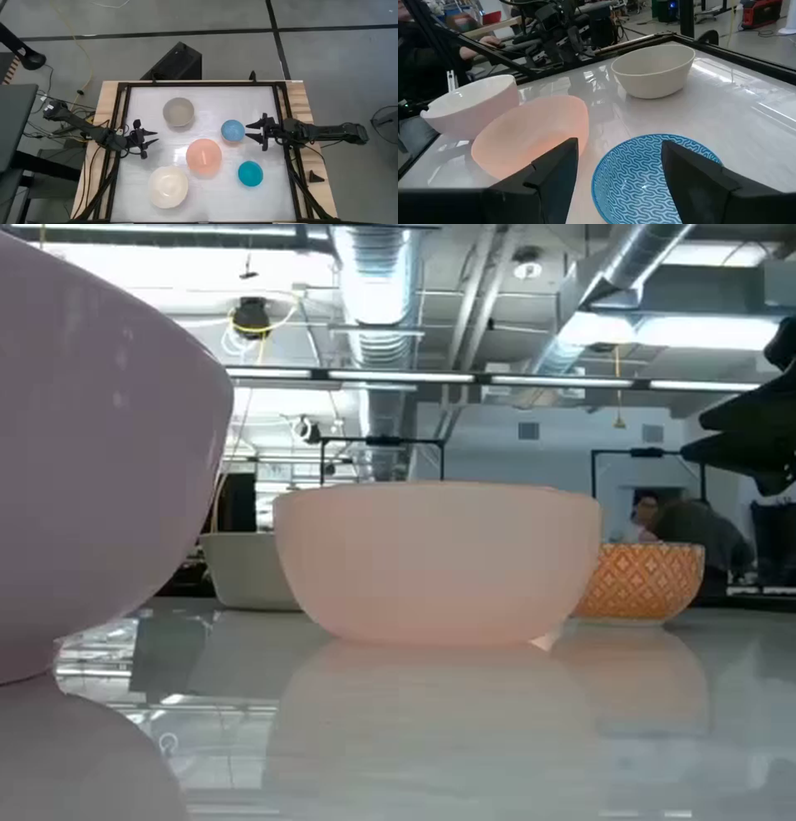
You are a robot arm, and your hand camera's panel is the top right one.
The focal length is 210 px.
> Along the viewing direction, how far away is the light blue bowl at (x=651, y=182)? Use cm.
25.8 cm
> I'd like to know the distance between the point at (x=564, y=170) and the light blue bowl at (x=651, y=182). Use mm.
207 mm
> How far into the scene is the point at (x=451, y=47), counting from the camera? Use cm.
68.6 cm
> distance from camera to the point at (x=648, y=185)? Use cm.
25.6 cm
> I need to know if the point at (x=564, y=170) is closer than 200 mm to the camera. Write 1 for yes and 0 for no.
1
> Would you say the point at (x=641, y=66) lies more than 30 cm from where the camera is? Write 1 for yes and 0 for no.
1
